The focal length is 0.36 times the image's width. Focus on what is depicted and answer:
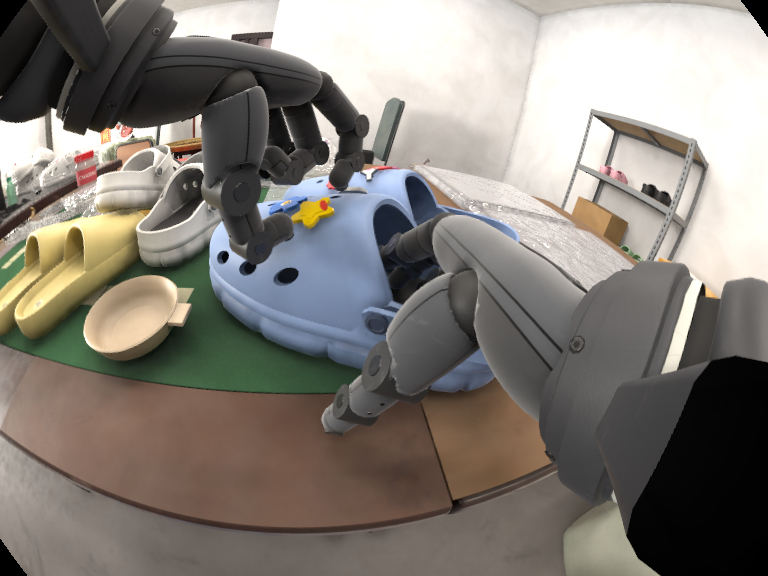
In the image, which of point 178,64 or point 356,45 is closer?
point 178,64

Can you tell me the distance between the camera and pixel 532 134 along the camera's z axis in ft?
8.221

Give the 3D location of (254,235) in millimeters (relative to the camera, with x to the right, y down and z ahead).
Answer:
(-65, -26, 127)

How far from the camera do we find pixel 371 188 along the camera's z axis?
0.912ft

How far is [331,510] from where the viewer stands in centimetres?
11.4

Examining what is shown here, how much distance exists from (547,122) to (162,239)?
131.14 inches

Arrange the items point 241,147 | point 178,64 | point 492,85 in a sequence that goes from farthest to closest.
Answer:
point 492,85 > point 241,147 > point 178,64

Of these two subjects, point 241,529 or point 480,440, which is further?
point 480,440

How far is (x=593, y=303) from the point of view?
4.9cm

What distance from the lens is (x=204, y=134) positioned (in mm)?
86

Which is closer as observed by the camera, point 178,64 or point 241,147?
point 178,64

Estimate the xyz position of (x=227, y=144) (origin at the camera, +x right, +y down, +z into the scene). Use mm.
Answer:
(-63, -58, 88)

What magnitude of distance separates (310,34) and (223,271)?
2.995 meters

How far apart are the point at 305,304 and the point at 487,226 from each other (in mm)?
121

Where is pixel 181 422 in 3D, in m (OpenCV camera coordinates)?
(-0.133, 0.088, 0.132)

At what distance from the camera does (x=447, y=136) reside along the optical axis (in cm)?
271.9

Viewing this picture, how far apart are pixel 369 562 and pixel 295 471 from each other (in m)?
0.768

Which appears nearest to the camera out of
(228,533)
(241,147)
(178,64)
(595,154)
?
(178,64)

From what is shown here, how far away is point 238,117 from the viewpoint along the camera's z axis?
84 millimetres

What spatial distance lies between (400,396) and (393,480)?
75 millimetres

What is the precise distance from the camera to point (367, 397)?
0.113 metres

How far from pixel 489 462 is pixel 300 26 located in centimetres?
321.5

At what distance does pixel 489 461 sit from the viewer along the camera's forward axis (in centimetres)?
15.0
